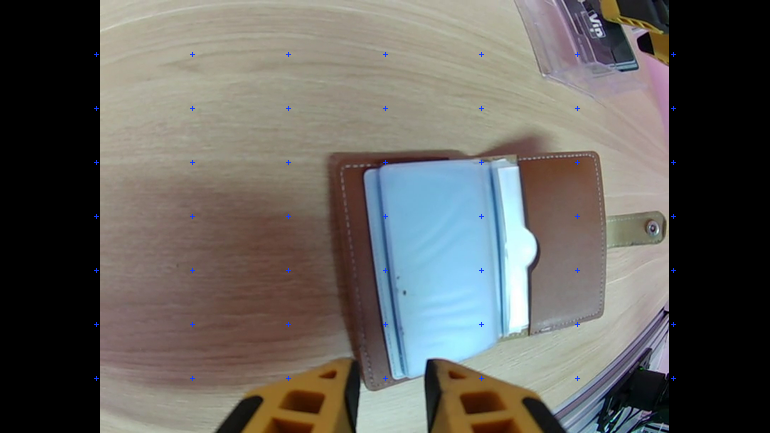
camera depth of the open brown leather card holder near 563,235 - 147 mm.
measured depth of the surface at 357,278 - 120 mm.
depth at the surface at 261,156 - 113 mm.
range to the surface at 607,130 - 226 mm.
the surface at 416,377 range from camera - 126 mm.
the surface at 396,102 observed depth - 136 mm.
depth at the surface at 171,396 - 90 mm.
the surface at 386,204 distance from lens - 120 mm.
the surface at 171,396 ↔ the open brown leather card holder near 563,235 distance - 221 mm.
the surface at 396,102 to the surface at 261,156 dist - 68 mm.
